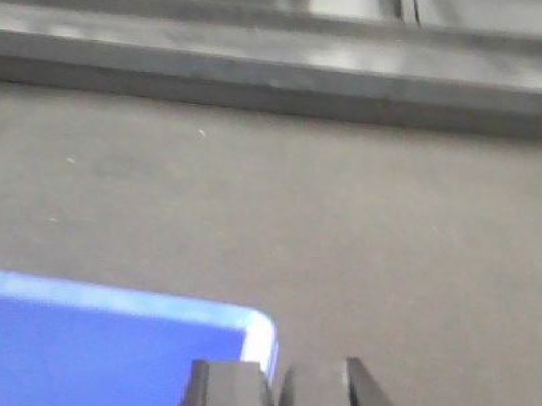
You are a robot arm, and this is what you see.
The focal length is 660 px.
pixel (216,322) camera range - 37.6 centimeters
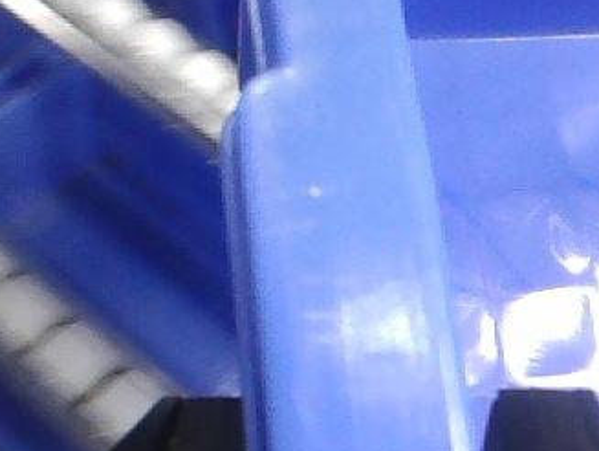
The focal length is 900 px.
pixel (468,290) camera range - 29.1 centimeters
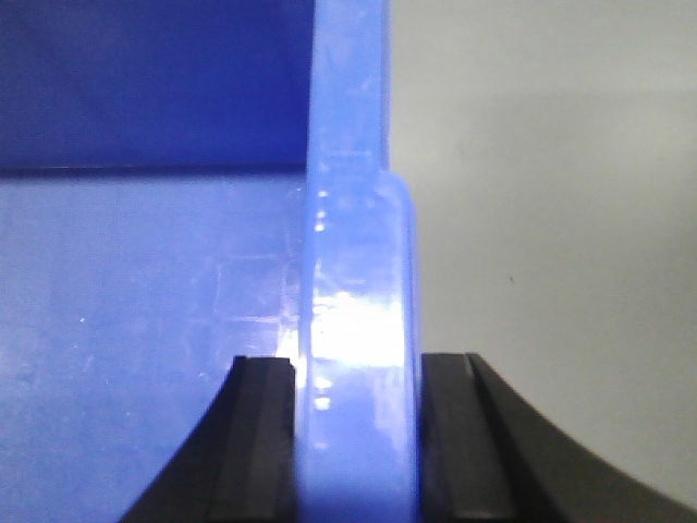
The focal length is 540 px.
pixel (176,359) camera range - 27.6 centimeters
